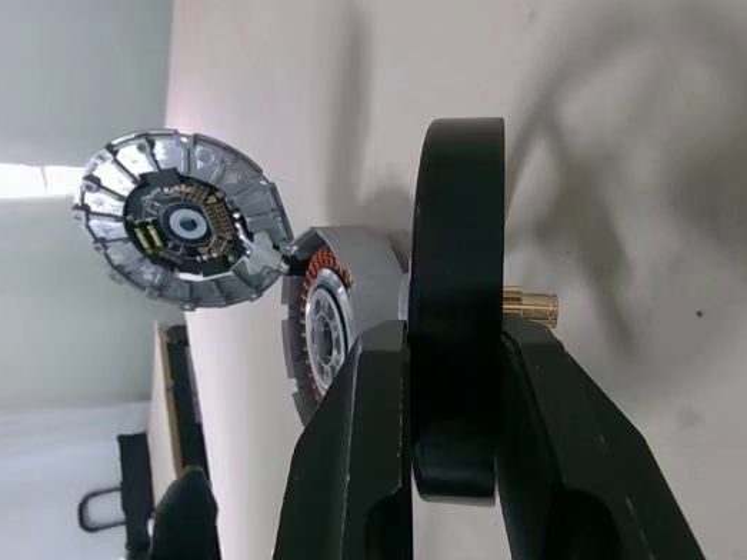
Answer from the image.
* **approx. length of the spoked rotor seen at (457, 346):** 2.6 in
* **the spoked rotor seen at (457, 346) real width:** 0.5 in
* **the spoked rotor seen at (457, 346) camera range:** 3.4 in
